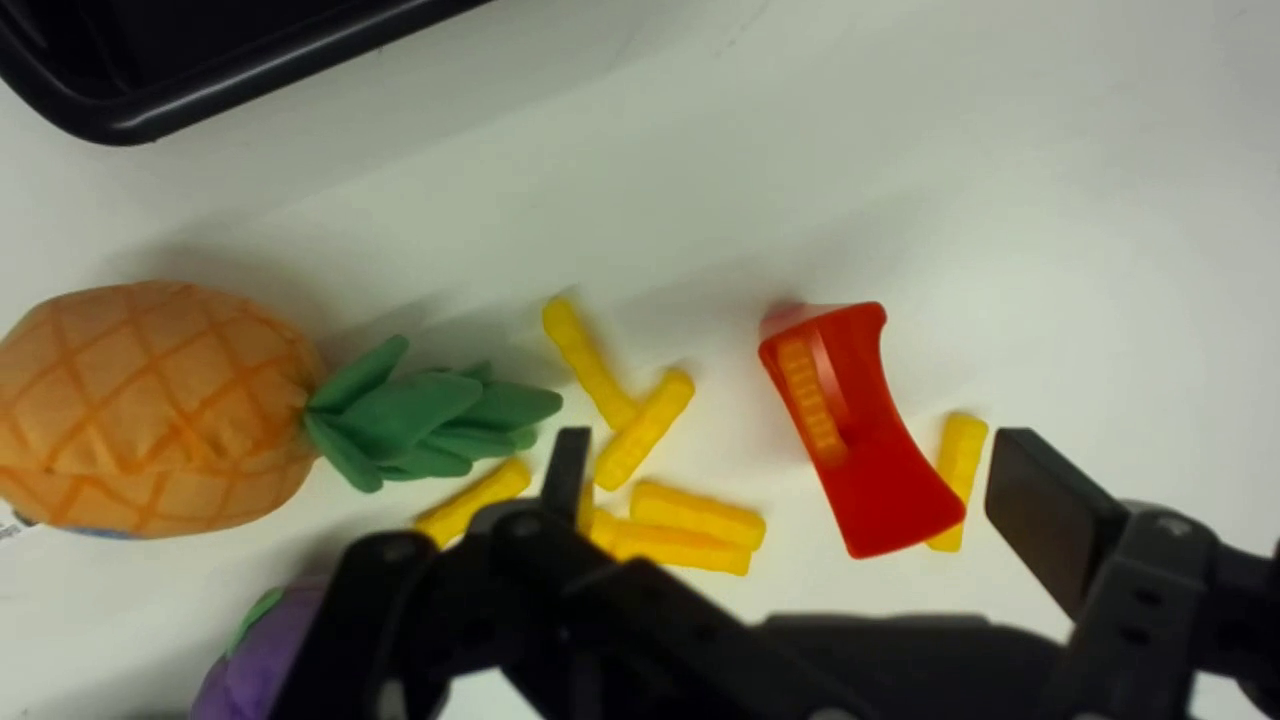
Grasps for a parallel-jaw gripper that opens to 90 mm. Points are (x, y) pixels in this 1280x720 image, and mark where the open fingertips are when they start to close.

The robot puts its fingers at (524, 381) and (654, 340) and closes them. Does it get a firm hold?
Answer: Yes

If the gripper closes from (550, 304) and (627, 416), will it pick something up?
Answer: No

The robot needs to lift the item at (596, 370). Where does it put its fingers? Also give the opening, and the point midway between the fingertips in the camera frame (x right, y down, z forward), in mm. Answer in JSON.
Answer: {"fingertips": [[578, 431], [643, 350]], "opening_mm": 40, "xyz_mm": [-13, 11, 281]}

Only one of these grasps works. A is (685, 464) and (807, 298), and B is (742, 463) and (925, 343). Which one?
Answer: B

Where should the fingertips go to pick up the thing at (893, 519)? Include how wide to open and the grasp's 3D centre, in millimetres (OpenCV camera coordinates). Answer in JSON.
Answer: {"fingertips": [[760, 435], [906, 373]], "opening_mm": 54, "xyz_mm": [65, 15, 252]}

